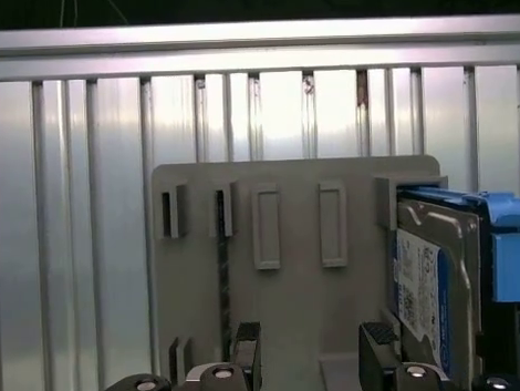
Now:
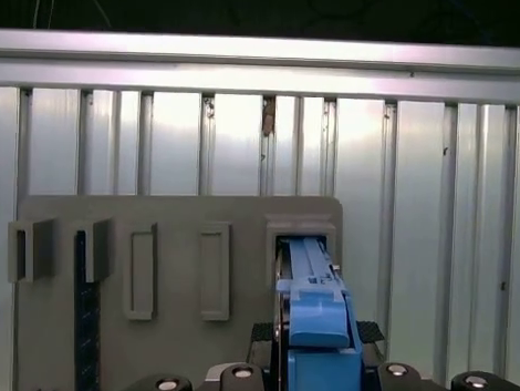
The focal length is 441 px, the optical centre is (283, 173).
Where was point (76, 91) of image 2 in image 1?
[190, 77]
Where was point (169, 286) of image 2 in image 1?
[288, 242]
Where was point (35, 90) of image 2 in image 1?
[154, 78]
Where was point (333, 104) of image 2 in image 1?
[416, 74]
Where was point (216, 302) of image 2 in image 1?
[336, 251]
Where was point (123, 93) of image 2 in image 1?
[231, 76]
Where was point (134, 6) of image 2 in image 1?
[155, 10]
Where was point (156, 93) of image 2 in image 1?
[261, 74]
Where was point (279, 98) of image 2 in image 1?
[370, 71]
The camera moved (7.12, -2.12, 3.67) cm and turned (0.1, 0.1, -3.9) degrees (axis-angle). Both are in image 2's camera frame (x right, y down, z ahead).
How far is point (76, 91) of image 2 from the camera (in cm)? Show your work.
Match in image 1: (190, 77)
Lens distortion: small
Without the rotation = (190, 77) rotated by (-0.1, -0.1, 3.9) degrees = (196, 72)
Disparity in x = 196 − 76 = 120 px
Pixels from centre = 196 − 283 = -87 px
Depth = (focal length × move right − pixels from centre × move ahead) ÷ disparity = (441 × 7.12 − (-87) × 3.67) ÷ 120 = (3139.92 − (-319.29)) ÷ 120 = 3459.21 ÷ 120 = 28.8 cm
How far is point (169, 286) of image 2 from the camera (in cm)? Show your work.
Match in image 1: (288, 242)
Lens distortion: small
Without the rotation = (288, 242) rotated by (-0.1, -0.1, 3.9) degrees = (283, 243)
Disparity in x = 283 − 169 = 114 px
Pixels from centre = 283 − 283 = 0 px
Depth = (focal length × move right − pixels from centre × move ahead) ÷ disparity = (441 × 7.12 − 0 × 3.67) ÷ 114 = (3139.92 − 0) ÷ 114 = 3139.92 ÷ 114 = 27.5 cm
